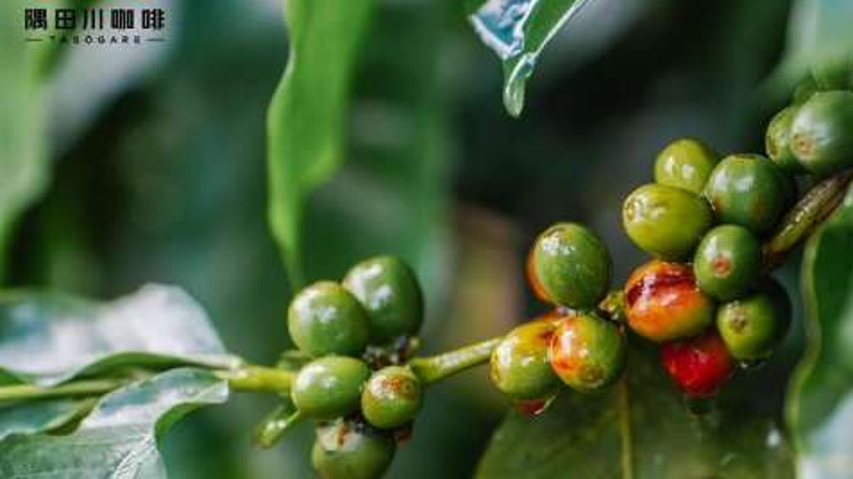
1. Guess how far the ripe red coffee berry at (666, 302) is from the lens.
27.1 cm.
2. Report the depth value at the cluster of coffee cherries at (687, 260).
27.5 cm.
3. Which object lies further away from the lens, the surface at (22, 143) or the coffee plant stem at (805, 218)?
The surface at (22, 143).
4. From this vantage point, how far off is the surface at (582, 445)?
31.6 cm.
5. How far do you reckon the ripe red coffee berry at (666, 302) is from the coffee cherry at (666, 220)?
1.3 cm.
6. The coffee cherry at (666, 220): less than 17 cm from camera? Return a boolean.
False
